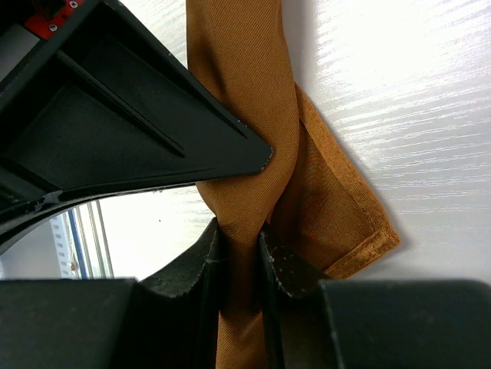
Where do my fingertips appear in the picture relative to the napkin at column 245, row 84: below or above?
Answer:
Below
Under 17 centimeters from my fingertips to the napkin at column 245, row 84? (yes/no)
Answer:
Yes
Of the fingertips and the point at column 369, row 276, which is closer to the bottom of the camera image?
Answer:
The point at column 369, row 276
